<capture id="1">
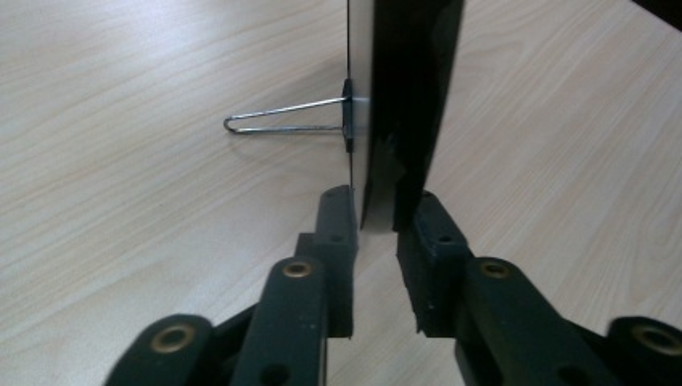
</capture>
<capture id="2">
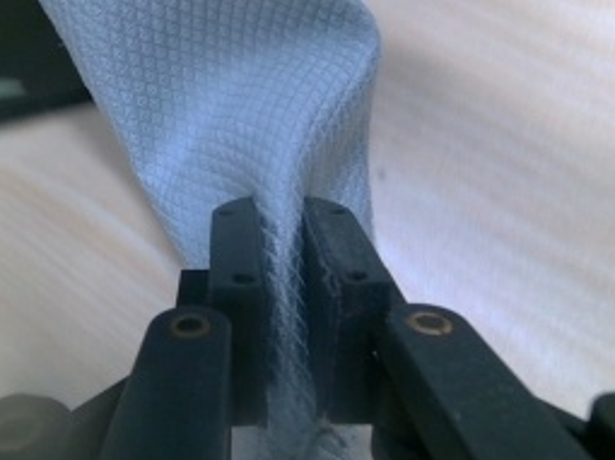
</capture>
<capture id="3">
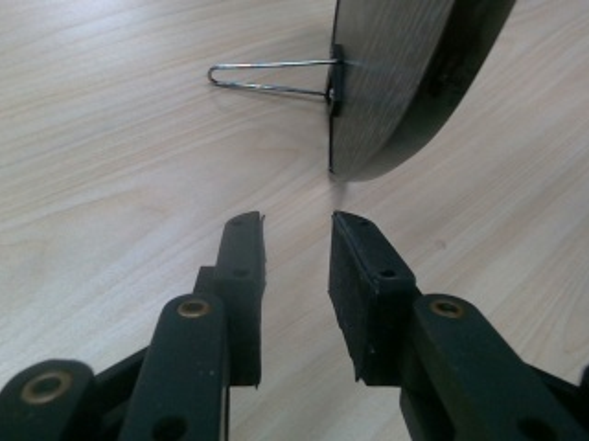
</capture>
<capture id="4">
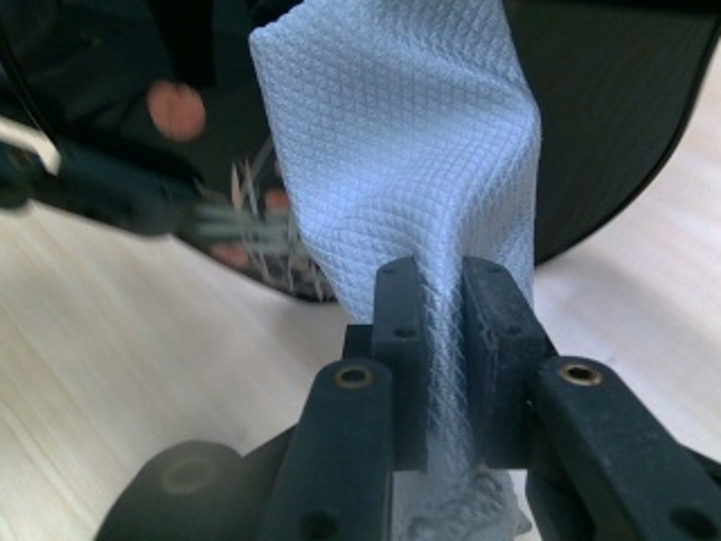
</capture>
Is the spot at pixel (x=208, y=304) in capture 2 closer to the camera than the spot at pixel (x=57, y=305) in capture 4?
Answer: Yes
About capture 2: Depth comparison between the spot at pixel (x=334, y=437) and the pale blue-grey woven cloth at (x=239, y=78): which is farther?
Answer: The pale blue-grey woven cloth at (x=239, y=78)
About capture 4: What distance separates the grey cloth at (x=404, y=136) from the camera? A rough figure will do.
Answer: About 113 millimeters
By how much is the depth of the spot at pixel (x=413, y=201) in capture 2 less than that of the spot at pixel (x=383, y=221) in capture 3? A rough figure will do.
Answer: 85 millimeters
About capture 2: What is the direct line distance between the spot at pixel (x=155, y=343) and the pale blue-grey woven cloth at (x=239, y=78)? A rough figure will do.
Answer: About 70 millimeters
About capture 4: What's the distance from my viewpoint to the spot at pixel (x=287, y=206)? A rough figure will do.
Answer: About 180 millimeters
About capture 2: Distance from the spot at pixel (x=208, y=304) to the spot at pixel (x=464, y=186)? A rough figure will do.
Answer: About 86 millimeters
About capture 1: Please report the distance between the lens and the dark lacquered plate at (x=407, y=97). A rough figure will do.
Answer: About 56 millimeters
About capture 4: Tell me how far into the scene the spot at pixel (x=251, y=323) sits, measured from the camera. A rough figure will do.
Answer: About 234 millimeters
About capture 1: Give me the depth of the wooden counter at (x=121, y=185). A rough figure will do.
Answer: About 181 millimeters
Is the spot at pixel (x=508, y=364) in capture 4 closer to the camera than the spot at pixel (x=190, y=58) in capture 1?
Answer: Yes
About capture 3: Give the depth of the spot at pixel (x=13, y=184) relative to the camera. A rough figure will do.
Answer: About 168 millimeters
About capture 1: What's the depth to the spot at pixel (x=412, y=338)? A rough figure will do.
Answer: About 172 millimeters
